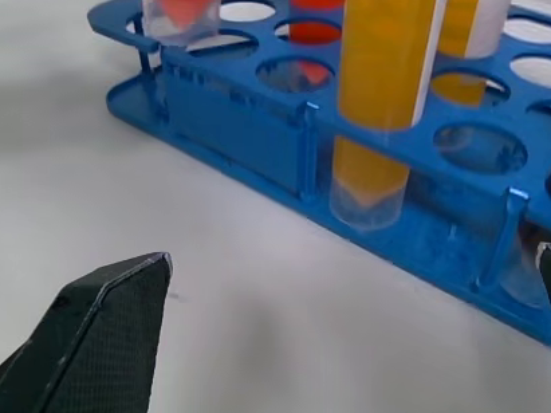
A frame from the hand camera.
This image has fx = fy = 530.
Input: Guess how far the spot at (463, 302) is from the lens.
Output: 17.1 centimeters
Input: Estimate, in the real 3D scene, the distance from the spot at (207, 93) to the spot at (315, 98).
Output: 4.5 centimeters
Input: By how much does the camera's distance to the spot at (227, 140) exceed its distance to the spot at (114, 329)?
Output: 13.4 centimeters
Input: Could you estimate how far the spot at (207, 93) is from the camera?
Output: 20.1 centimeters
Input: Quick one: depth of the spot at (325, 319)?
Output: 16.5 centimeters
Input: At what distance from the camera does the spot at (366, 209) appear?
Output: 18.5 centimeters
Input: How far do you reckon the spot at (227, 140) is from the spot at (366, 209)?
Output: 6.2 centimeters
